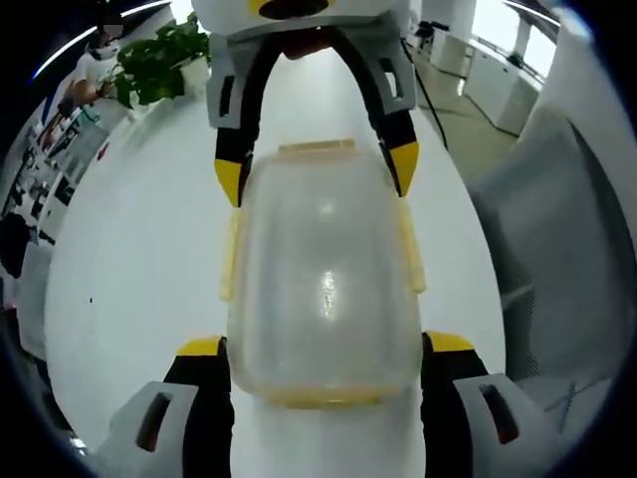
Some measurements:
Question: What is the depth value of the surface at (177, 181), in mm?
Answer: 258 millimeters.

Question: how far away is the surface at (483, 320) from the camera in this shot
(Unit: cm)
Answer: 15.6 centimeters.

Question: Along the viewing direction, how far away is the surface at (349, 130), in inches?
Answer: 10.7 inches.

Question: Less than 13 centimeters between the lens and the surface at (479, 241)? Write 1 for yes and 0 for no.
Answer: 0

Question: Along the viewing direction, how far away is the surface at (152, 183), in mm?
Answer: 267 millimeters.

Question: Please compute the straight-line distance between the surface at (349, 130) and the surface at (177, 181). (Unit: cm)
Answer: 26.9 centimeters.

